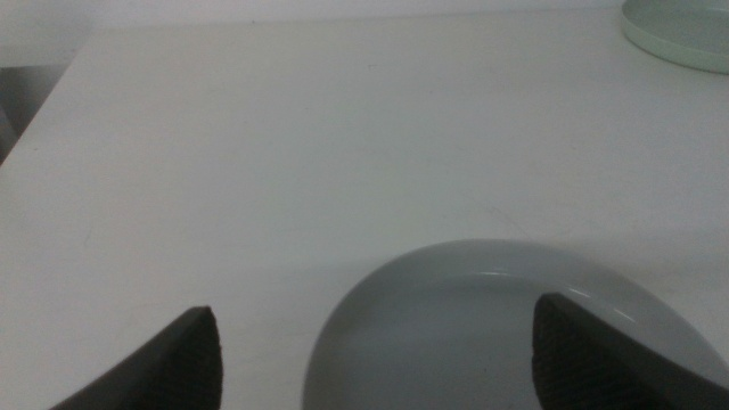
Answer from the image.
I need the actual distance from pixel (114, 283) to pixel (162, 339), not the on-screen one.
A: 7.9 cm B: 13.0 cm C: 21.3 cm
-> C
the depth at pixel (146, 157)?
A: 4.2 cm B: 8.8 cm C: 37.9 cm D: 18.2 cm
-> C
does the camera sit more than 60 cm from pixel (114, 283)
A: No B: Yes
-> A
